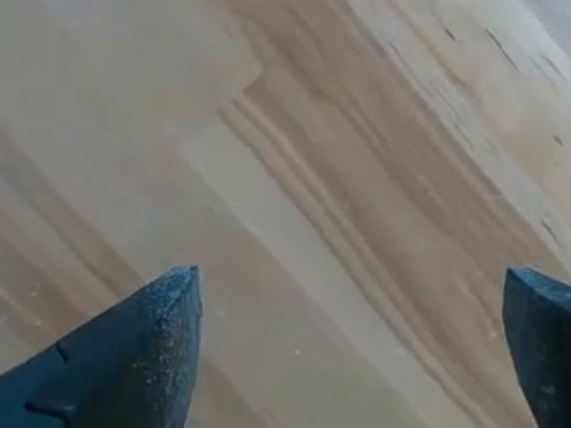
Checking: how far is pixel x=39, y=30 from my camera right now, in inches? I'd estimate 7.2 inches.
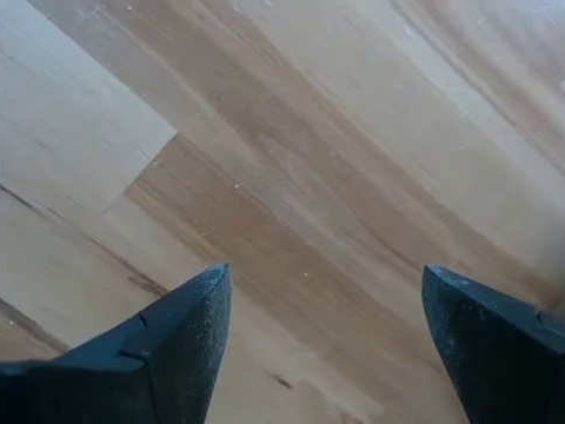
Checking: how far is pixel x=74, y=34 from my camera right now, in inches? I'd estimate 5.7 inches.
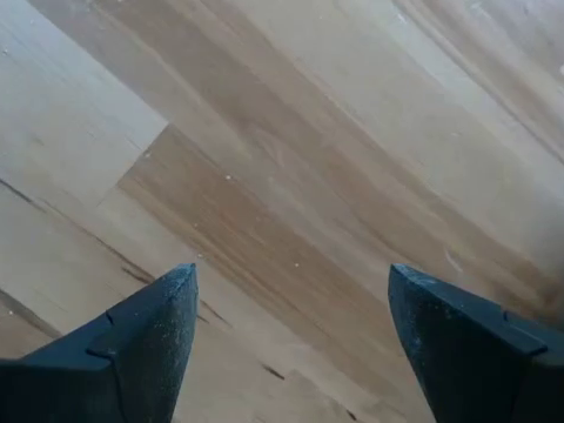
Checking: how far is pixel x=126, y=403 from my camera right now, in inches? I'd estimate 2.4 inches.
